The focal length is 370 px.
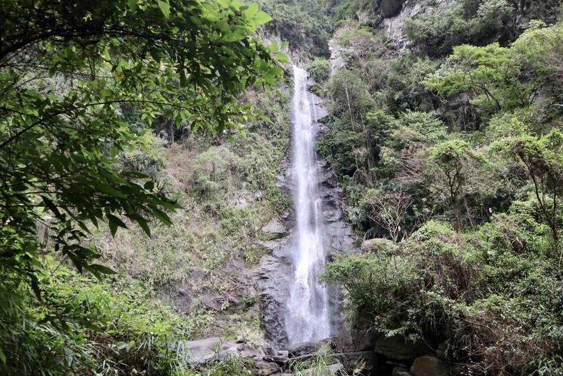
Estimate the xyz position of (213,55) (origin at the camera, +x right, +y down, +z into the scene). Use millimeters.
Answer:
(-301, -594, 1626)

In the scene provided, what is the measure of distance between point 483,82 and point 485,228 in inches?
254

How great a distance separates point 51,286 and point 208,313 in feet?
28.7

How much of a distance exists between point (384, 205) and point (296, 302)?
14.8 feet

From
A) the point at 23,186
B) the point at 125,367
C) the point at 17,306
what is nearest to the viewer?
the point at 23,186

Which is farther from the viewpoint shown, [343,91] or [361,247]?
[343,91]

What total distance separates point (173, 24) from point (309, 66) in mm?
20465

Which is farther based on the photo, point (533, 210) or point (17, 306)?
point (533, 210)

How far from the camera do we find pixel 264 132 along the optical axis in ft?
58.1

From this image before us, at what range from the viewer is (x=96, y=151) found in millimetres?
1796

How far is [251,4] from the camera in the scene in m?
1.62

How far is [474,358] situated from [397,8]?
19.1m

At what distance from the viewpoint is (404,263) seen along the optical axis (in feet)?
23.0

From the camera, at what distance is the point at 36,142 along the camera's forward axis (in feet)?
5.19

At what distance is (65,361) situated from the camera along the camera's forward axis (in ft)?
7.59

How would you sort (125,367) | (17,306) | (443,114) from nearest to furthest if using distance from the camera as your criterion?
1. (17,306)
2. (125,367)
3. (443,114)

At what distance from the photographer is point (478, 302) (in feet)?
18.0

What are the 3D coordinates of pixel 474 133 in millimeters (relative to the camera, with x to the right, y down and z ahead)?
(5896, -1680, 10860)

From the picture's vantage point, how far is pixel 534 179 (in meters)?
5.96

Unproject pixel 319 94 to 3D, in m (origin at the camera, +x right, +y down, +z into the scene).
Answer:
(2.11, -5.13, 19.61)

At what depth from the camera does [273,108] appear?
18.4 m

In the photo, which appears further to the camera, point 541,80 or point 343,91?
point 343,91

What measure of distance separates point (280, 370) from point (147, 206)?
27.4 feet
